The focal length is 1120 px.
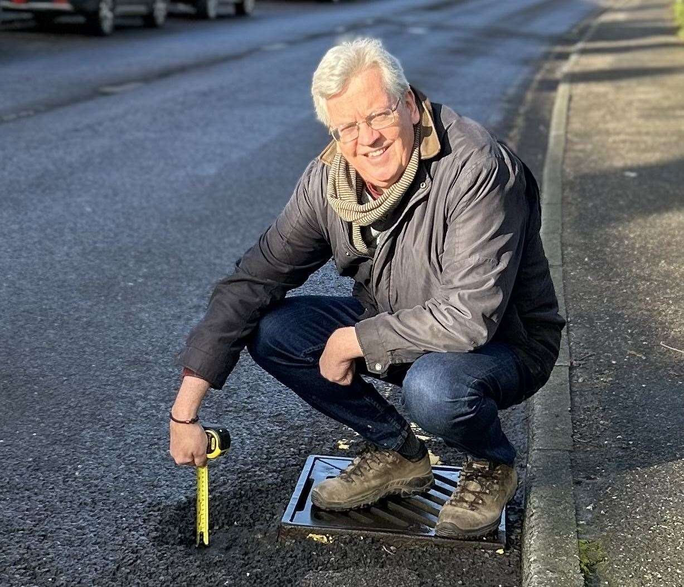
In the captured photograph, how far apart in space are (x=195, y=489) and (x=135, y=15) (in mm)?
20026

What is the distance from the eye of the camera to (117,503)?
11.4 feet

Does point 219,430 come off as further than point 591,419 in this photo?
No

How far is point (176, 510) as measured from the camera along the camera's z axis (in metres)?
3.45

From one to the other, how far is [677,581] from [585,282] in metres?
3.01

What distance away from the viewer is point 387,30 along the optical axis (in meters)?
23.3

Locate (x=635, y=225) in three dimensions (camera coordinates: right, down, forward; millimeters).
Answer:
(1853, -428, 7055)

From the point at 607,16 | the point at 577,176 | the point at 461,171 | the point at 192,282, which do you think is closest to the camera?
the point at 461,171

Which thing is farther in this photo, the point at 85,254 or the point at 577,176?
the point at 577,176

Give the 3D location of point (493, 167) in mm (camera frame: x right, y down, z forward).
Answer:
(415, -346, 3070)

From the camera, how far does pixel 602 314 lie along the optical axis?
5277 mm

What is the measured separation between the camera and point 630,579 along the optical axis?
2961mm

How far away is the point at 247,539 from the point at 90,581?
480 mm

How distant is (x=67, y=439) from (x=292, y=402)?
0.88 metres

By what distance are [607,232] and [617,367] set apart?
8.07 ft

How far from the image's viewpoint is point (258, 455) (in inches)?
152

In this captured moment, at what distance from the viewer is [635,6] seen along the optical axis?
37.2 m

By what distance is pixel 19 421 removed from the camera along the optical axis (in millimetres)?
4074

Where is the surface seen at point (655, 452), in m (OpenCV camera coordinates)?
(1.05, 0.53, 3.73)

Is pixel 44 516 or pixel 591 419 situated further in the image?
pixel 591 419

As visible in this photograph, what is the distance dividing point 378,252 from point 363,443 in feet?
3.31

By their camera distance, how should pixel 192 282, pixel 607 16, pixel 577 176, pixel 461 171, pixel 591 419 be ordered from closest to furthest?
pixel 461 171 < pixel 591 419 < pixel 192 282 < pixel 577 176 < pixel 607 16

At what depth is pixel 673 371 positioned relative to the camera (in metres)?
4.52
